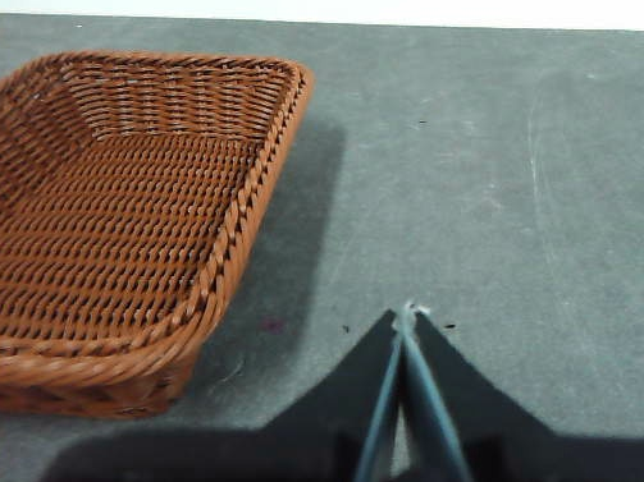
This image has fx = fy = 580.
The off-center distance of the brown wicker basket at pixel column 136, row 161 from the gripper centerline is 18.4 centimetres to the left.
To be level with the brown wicker basket at pixel column 136, row 161, the gripper must still advance 26.2 centimetres.
